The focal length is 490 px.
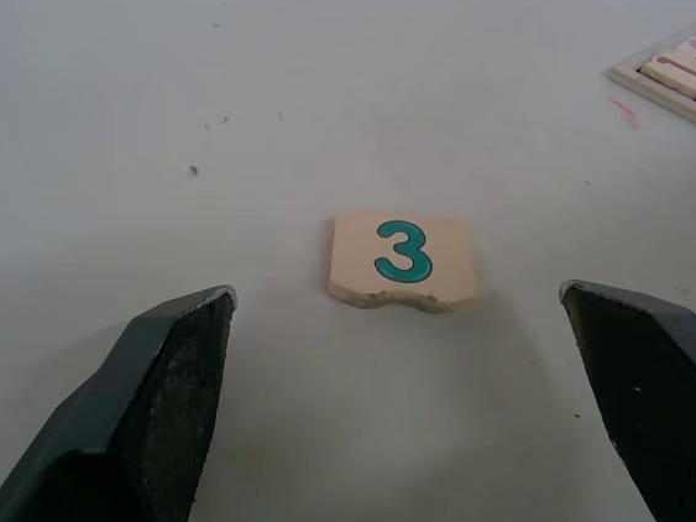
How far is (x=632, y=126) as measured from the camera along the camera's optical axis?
187 mm

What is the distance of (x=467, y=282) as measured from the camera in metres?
0.120

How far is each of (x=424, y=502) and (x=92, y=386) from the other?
0.062 metres

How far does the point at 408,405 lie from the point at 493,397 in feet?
0.063

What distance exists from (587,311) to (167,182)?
0.358ft

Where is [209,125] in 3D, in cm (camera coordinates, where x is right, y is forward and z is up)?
(-4.4, 15.3, 4.3)

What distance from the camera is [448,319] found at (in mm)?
117

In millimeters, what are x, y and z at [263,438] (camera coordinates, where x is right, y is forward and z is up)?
(-16, 93, -34)

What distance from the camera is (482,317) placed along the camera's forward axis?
0.390 feet

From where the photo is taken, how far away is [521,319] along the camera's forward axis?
12.0cm

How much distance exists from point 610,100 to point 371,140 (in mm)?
113

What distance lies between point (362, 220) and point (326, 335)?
3.5cm

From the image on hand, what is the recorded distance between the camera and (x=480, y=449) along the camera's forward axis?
0.097m

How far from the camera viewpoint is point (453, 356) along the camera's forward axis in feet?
0.363

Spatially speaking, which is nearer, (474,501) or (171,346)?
(171,346)

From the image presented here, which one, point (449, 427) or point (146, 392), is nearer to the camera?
point (146, 392)

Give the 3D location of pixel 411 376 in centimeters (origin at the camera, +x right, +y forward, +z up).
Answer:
(1.4, 10.6, -2.5)

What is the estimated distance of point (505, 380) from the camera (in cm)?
10.8

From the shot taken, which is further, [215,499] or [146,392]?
[215,499]

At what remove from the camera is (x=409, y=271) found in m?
0.119

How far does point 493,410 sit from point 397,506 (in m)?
0.029

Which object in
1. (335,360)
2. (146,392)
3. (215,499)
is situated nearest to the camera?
(146,392)

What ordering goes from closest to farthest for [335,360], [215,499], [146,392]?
1. [146,392]
2. [215,499]
3. [335,360]
